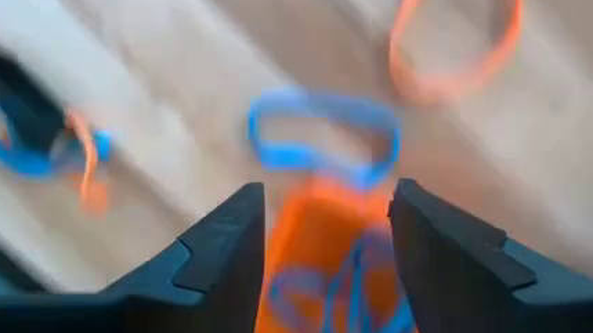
how far ahead of the gripper tips is the orange basket @ (331, 213) along its axis
In cm, please.
9.6 cm
What's the vertical misalignment between the gripper heading and the orange basket @ (331, 213), seen in the wrist cam? In cm, please.
6.4 cm down
